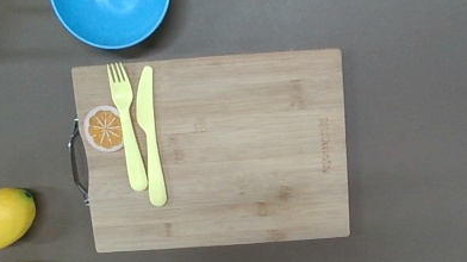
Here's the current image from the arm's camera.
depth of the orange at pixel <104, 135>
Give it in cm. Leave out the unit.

57

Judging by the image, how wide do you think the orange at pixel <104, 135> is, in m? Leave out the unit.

0.04

